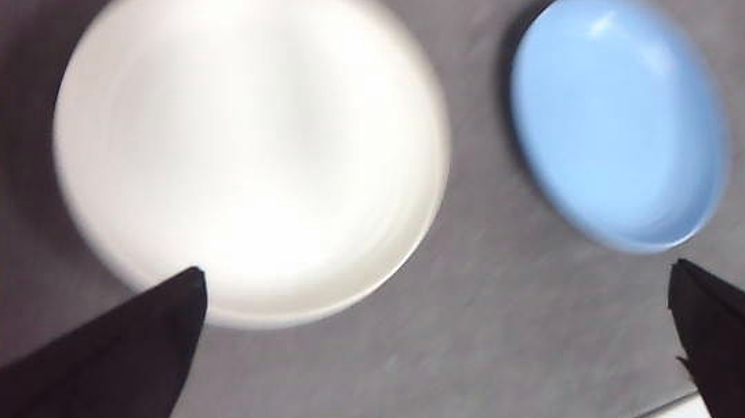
forward distance from the jaw tips along the tool axis to the white plate at (251, 128) (millimeters)	232
forward distance from the jaw tips along the tool axis to the blue plate at (618, 116) (millimeters)	358
the blue plate at (618, 116) horizontal offset from tool tip (millimeters; use signs: + is right)	+138
